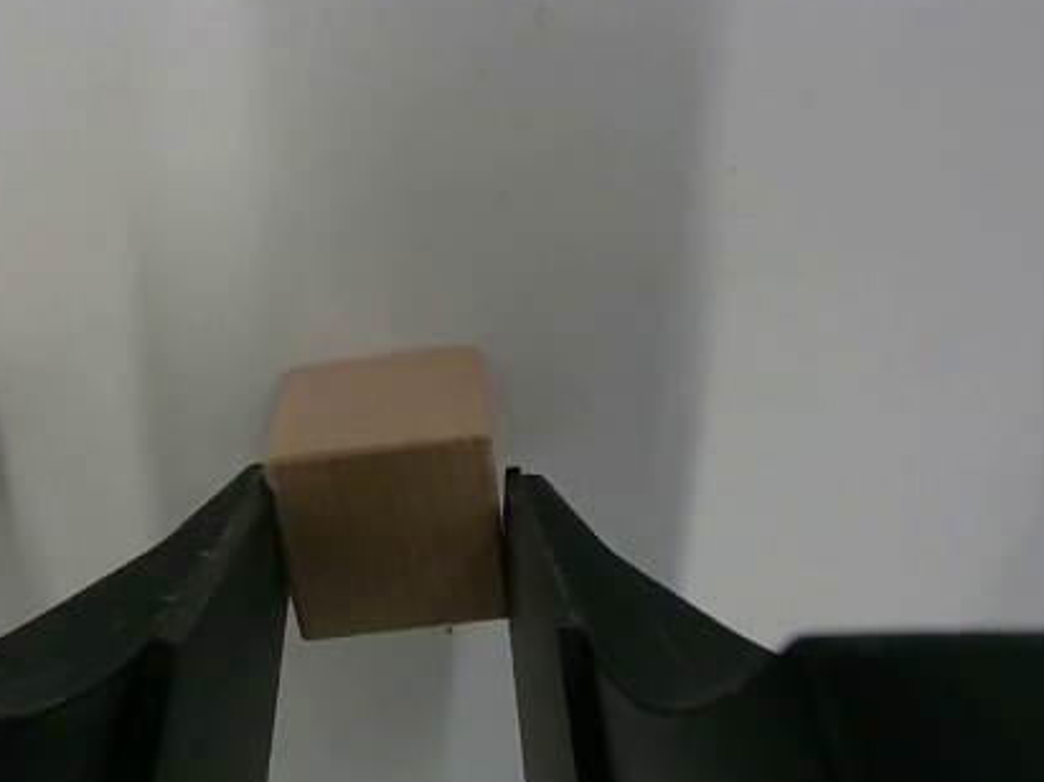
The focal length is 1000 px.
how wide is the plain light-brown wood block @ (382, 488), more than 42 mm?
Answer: No.
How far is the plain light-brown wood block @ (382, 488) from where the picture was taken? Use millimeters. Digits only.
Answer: 130
